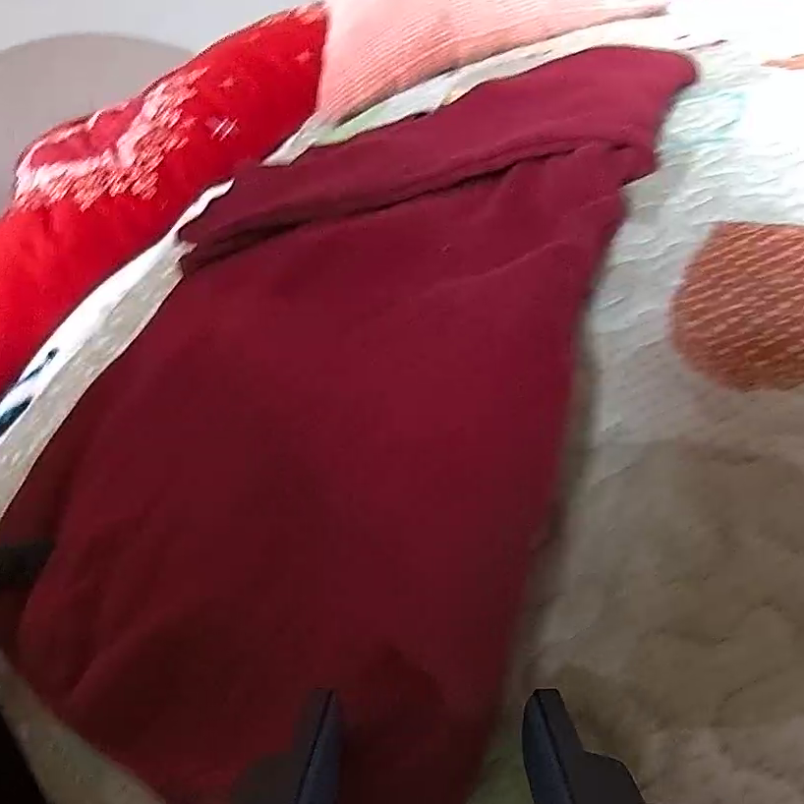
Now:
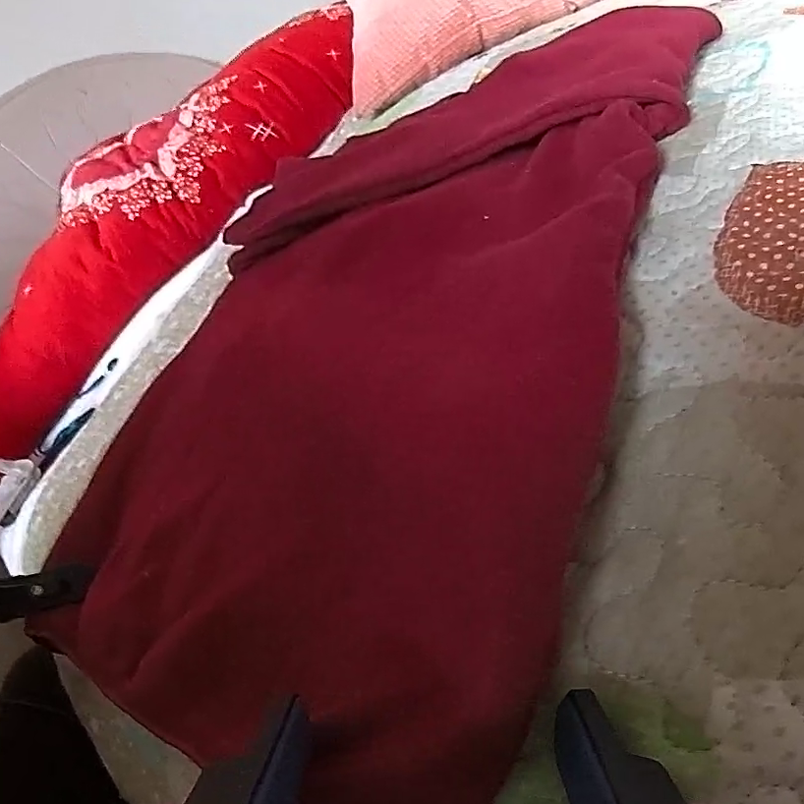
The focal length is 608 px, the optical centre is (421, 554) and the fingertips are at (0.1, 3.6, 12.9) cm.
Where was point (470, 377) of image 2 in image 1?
[424, 418]
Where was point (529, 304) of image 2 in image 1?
[486, 348]
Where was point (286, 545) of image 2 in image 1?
[232, 575]
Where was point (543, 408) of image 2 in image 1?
[495, 456]
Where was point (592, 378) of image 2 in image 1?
[544, 424]
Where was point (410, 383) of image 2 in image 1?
[362, 419]
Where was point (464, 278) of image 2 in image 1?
[420, 309]
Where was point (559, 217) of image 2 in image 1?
[520, 257]
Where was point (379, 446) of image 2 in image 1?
[329, 481]
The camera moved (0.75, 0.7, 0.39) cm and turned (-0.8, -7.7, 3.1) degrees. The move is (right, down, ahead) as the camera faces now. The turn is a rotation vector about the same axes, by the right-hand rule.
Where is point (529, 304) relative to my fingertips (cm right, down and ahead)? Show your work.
In image 1: (486, 348)
Lens distortion: too large to triangulate
Depth: about 17.0 cm
Right of the camera: about 3.3 cm
Down from the camera: about -7.5 cm
From the fingertips = (right, down, depth) - fingertips = (3.3, -7.5, 17.0) - (0.1, 3.6, 12.9) = (3.2, -11.1, 4.1) cm
If I closed now, would that point be between the fingertips? no
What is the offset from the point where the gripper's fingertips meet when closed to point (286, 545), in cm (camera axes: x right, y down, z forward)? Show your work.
In image 1: (232, 575)
Lens distortion: too large to triangulate
Depth: about 18.0 cm
Right of the camera = (x - centre x) * depth / focal length = (286 - 421) * 18.0 / 608 = -4.0 cm
Down from the camera = (y - centre y) * depth / focal length = (545 - 554) * 18.0 / 608 = -0.3 cm
From the fingertips = (right, down, depth) - fingertips = (-4.0, -0.3, 18.0) - (0.1, 3.6, 12.9) = (-4.1, -3.9, 5.1) cm
If I closed now, would that point be between the fingertips? no
